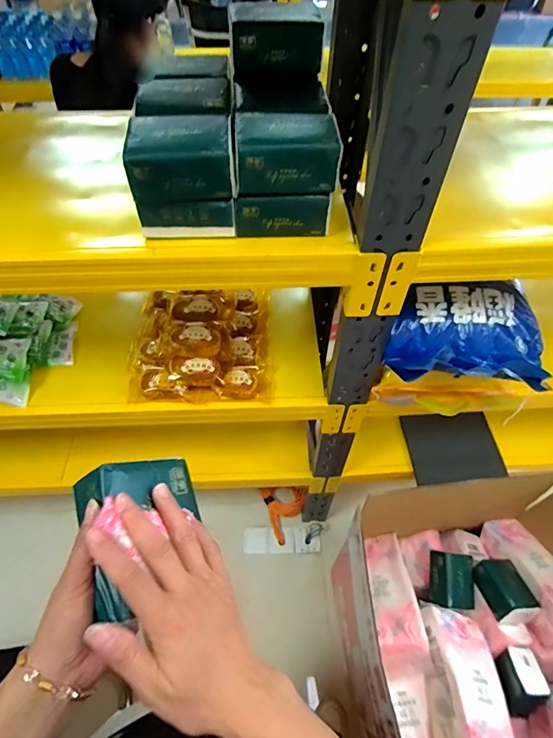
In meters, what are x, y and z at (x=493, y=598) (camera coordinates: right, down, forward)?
(0.470, 0.495, 0.931)

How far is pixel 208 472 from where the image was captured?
3.880 feet

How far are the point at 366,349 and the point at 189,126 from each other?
41.3 cm

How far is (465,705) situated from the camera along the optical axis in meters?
0.802

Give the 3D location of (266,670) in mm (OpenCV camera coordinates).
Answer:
(-7, 220, 315)

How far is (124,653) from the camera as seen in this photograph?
27.7 cm

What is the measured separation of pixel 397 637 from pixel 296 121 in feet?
3.029

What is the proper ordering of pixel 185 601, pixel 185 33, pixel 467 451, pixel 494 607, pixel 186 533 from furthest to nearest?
pixel 185 33 → pixel 467 451 → pixel 494 607 → pixel 186 533 → pixel 185 601

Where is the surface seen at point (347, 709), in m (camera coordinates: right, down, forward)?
(0.183, 0.880, 1.113)

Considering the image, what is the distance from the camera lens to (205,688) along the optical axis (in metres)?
0.285

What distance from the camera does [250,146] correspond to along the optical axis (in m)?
0.462

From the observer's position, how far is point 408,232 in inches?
20.82

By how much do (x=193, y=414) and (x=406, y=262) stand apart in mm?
505

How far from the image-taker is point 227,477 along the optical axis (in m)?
1.188

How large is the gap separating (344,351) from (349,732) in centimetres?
99.4

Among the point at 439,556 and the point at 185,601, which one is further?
the point at 439,556

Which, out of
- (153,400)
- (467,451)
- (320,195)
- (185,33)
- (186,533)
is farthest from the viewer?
(185,33)

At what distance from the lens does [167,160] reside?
1.524 ft

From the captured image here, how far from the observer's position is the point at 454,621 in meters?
0.913

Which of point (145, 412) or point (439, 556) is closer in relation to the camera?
point (145, 412)

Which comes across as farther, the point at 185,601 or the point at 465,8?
the point at 465,8

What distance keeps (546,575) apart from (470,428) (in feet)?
1.179
